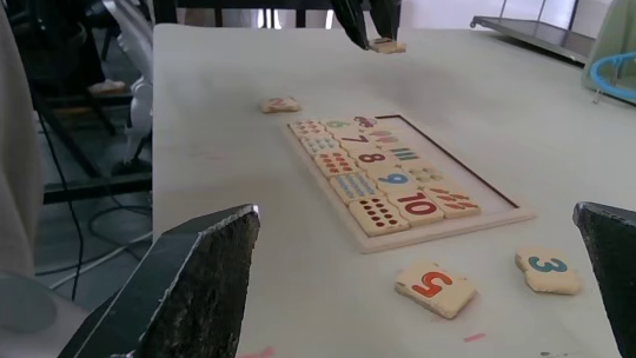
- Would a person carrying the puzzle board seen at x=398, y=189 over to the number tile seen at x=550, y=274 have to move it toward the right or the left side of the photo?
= right
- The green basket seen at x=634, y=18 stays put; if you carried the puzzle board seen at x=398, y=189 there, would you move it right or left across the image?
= right
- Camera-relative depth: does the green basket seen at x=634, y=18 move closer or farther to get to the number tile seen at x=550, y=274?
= closer
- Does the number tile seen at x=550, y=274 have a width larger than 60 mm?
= Nope.
